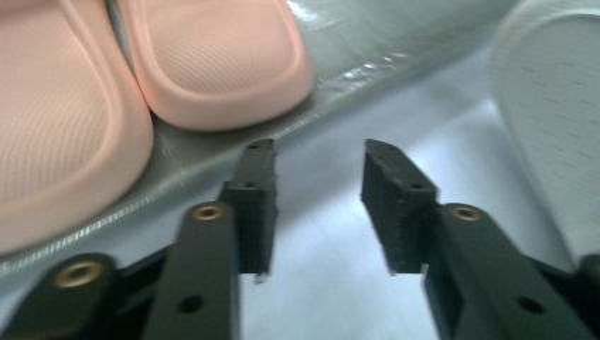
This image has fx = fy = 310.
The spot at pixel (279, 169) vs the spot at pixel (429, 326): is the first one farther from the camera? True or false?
True.
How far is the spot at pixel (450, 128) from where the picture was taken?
17.4 cm.
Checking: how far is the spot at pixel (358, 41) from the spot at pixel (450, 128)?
8.1 cm.
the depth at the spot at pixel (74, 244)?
12.2 cm.
